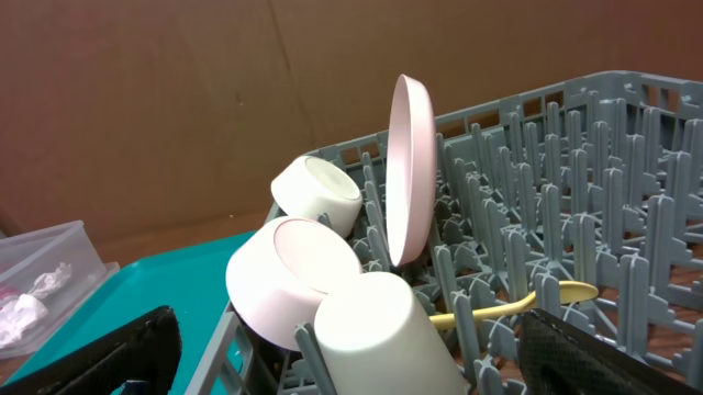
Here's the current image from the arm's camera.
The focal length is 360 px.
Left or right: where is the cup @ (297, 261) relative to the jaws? left
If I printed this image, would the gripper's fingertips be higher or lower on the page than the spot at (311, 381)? higher
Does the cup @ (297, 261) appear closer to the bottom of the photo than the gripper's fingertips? no
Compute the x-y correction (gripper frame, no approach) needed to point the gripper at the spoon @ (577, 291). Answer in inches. 7.0 to the right / 4.4 down
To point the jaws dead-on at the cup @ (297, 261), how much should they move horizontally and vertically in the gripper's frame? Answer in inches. 1.6 to the left / 3.6 down
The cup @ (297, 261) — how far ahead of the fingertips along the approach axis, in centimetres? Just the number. 15.9
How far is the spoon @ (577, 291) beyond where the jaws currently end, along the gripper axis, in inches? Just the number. 6.0
